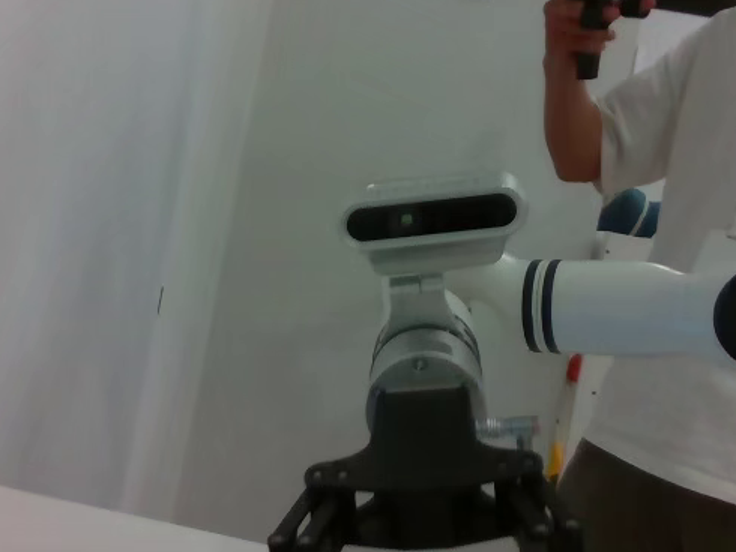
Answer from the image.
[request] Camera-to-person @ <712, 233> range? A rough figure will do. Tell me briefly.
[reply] Around 93 centimetres.
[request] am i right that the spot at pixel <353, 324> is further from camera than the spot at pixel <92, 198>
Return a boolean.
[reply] True
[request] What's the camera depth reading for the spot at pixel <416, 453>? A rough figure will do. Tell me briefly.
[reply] That's 46 centimetres.
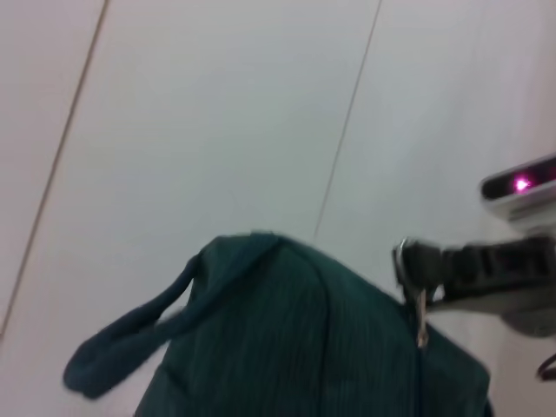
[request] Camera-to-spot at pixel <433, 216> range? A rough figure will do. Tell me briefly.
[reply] Around 96 centimetres.
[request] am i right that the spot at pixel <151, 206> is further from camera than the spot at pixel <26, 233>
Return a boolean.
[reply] True
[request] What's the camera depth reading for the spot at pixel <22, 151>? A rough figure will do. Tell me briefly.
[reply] That's 39 centimetres.
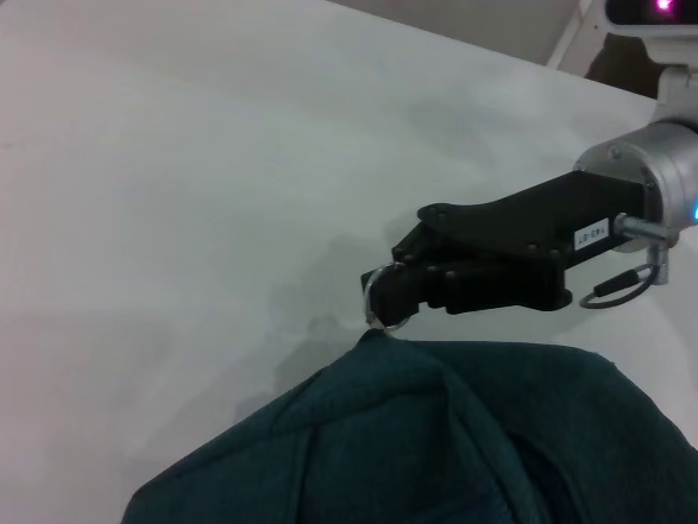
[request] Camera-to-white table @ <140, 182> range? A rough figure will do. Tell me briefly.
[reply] Around 45 centimetres.
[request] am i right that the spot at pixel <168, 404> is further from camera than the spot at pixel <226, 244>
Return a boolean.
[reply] False
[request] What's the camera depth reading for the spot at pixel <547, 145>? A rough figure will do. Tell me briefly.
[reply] That's 58 centimetres.
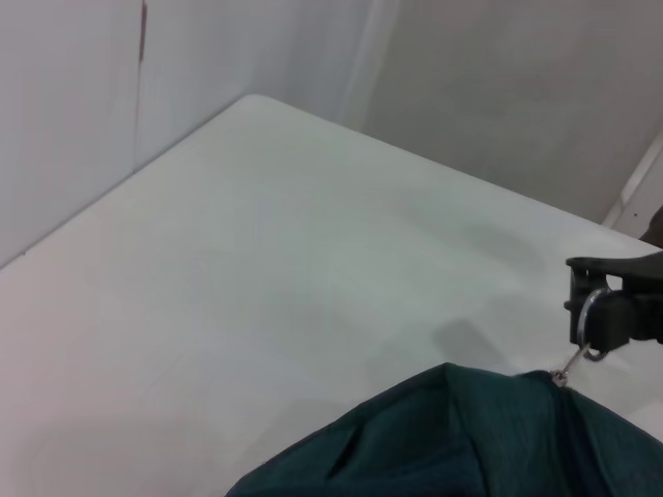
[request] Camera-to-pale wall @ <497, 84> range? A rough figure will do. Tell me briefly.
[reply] Around 135 centimetres.
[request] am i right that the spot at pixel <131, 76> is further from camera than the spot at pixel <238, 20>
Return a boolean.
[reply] False
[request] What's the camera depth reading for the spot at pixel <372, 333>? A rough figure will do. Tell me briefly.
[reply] That's 47 centimetres.
